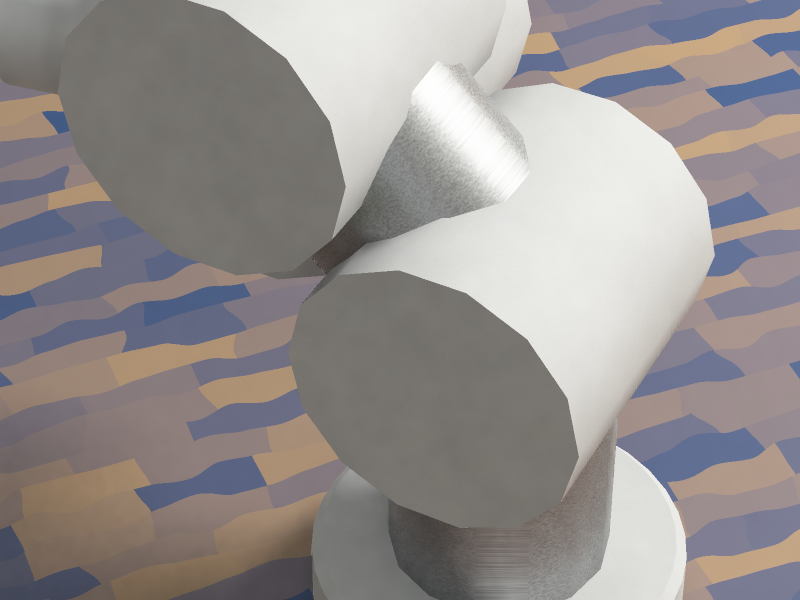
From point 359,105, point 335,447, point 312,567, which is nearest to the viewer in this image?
point 359,105

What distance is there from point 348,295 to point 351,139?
58mm

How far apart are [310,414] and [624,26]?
470 millimetres

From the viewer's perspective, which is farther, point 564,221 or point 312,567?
point 312,567

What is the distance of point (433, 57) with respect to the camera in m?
0.829

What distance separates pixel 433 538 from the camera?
0.900 meters

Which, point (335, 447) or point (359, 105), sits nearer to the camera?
point (359, 105)

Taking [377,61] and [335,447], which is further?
[335,447]

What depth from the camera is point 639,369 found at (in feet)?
2.787

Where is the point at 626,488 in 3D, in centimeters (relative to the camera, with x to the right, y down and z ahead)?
(8.8, 7.4, 96.4)

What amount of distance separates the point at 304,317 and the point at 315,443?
8.12 inches

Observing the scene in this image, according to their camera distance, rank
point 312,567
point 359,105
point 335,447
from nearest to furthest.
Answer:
point 359,105 < point 335,447 < point 312,567

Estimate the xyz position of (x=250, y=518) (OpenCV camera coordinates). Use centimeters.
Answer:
(-6.1, 8.9, 100.1)

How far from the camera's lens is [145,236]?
1141mm

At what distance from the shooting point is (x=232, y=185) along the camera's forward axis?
815 millimetres

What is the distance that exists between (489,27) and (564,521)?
0.180m

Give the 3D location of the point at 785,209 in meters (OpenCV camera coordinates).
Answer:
(0.180, -0.042, 1.155)

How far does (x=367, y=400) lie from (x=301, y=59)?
132mm

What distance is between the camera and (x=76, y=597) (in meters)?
0.968

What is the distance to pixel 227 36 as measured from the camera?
2.545 feet

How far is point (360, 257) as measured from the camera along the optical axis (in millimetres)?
820

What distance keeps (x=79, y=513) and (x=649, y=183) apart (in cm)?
29.1

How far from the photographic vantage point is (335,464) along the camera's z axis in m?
1.025
